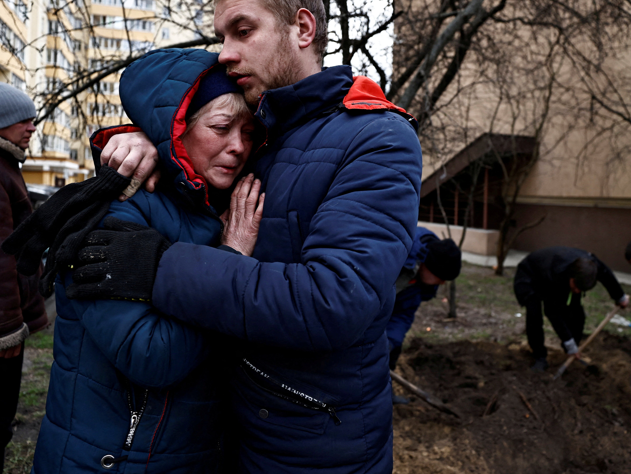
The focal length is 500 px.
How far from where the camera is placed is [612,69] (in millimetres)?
10558

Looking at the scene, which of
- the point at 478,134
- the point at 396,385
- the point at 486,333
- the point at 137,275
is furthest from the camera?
the point at 478,134

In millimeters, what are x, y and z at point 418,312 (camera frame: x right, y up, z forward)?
(1647, -1214, 8158)

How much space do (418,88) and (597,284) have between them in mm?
7684

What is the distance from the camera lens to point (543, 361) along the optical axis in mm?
5883

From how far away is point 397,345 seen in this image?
4.64 m

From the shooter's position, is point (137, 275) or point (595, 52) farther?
point (595, 52)

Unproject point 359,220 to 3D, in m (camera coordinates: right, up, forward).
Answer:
(0.09, 0.04, 1.09)

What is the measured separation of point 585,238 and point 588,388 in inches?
293

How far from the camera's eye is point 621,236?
11.1m

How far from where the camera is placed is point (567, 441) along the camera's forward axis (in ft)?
14.0

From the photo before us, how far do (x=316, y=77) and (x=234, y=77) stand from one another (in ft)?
0.78

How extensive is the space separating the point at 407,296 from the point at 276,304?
12.2 ft

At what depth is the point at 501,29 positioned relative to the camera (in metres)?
6.30

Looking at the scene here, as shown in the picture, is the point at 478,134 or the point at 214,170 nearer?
the point at 214,170

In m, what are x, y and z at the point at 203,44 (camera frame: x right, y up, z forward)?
(-1.05, 1.81, 4.68)

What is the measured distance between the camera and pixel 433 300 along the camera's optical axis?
8.91 metres

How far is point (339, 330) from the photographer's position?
105 cm

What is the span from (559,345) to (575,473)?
2.95 m

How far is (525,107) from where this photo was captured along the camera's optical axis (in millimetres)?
10902

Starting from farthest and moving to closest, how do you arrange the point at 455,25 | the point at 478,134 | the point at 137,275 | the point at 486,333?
the point at 478,134 > the point at 486,333 > the point at 455,25 > the point at 137,275

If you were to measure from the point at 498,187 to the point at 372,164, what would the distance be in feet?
44.0

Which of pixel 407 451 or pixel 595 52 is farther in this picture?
pixel 595 52
